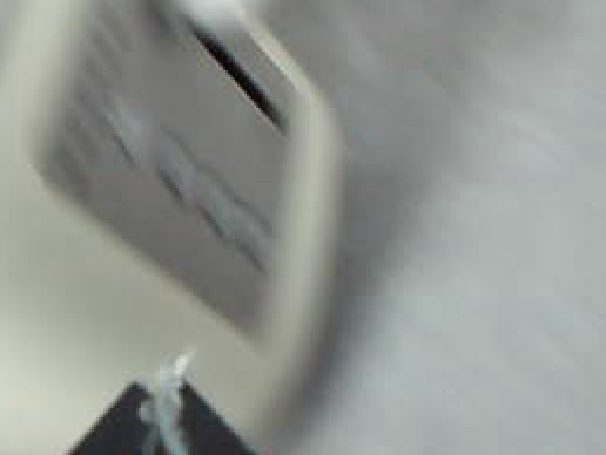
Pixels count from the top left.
The range from the camera to point <339, 226> is 36.5 cm.
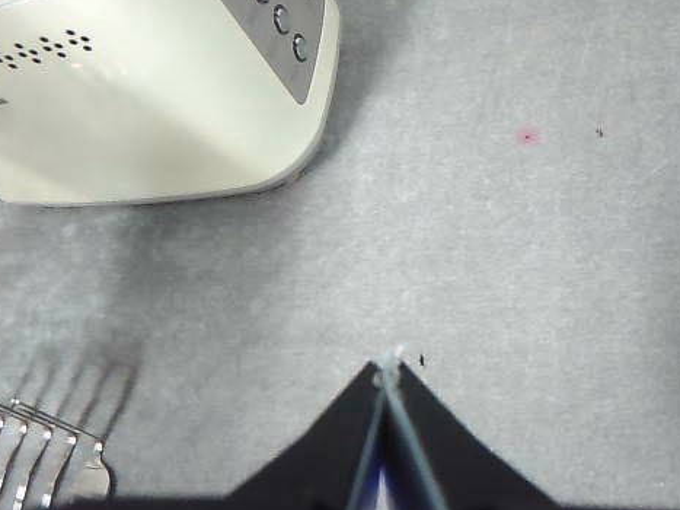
The range from the camera to point <385, 45> is 40.5 cm.
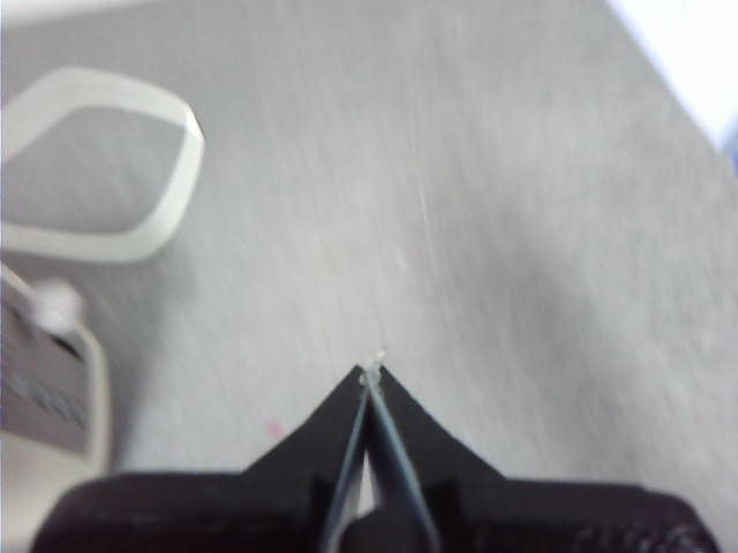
The range from the camera to point <558, 145> is 51.1 cm.
